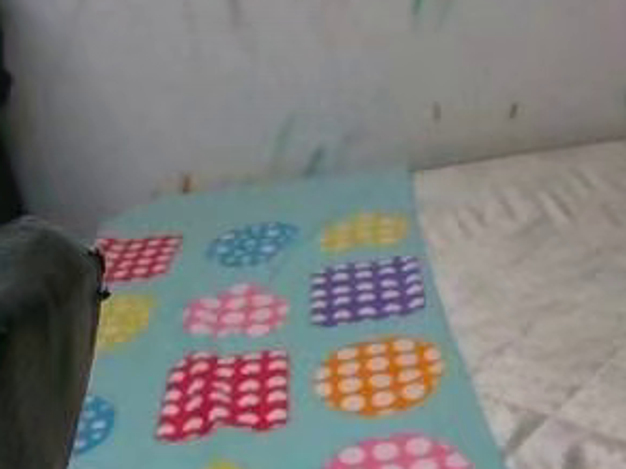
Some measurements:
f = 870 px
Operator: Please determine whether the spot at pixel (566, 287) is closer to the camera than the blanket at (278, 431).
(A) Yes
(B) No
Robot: B
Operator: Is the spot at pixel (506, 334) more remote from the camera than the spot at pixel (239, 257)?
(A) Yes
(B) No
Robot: B
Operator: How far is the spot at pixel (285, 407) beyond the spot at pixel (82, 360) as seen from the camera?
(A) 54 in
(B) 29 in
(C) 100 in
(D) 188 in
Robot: B
